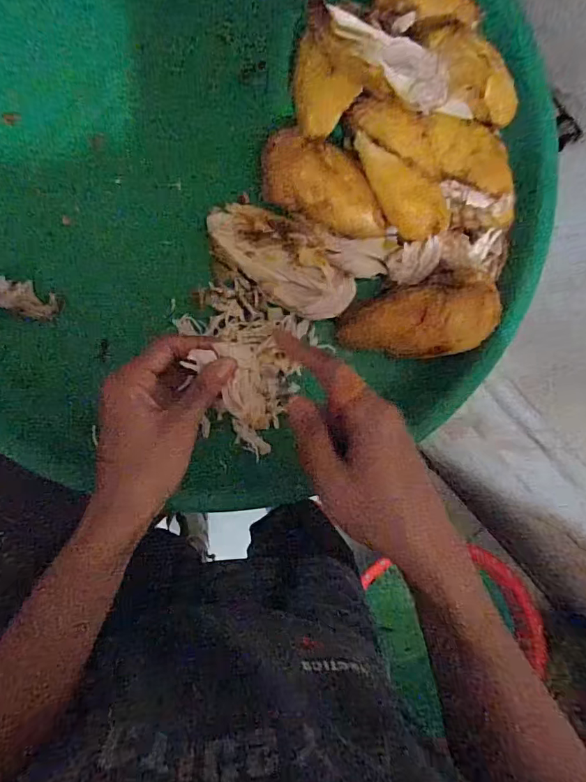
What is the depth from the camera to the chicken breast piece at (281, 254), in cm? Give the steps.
Opposite edges: (216, 207), (341, 312)
Actual size across the view ≈ 14.0 cm
Size in the image = sqrt((341 - 216)^2 + (312 - 207)^2) = 163 px
Focal length ≈ 460 px
Distance = focal length * actual size / size in the image = 460 * 14.0 / 163 = 39.5 cm
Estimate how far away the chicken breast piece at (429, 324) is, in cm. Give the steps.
Opposite edges: (338, 325), (500, 319)
Actual size across the view ≈ 13.6 cm
Size in the image = sqrt((500 - 338)^2 + (325 - 319)^2) = 162 px
Distance = focal length * actual size / size in the image = 460 * 13.6 / 162 = 38.6 cm
